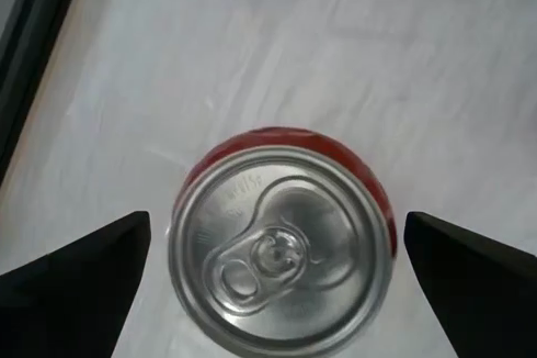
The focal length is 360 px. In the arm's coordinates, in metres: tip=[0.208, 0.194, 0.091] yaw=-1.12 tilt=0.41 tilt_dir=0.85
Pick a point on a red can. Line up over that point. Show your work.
Red can: pixel (284, 249)
Where the gripper would land: (274, 226)
Error right in the picture ≈ 0.004 m
Error up in the picture ≈ -0.005 m
Picture right, in the arm's axes = (cos(yaw), sin(yaw)) = (cos(-1.12), sin(-1.12)) = (0.436, -0.900)
Picture up, in the arm's axes = (-sin(yaw), cos(yaw)) = (0.900, 0.436)
Move = error right × picture right + error up × picture up = 0.004 × (0.436, -0.900) + (-0.005) × (0.900, 0.436) = (-0.003, -0.006) m
Target = tip + move = (0.208, 0.194) + (-0.003, -0.006) = (0.205, 0.188) m
Length of the move = √((-0.003)² + (-0.006)²) = 0.007 m
Lined up before moving (within 0.02 m)? 0.007 < 0.02, so yes
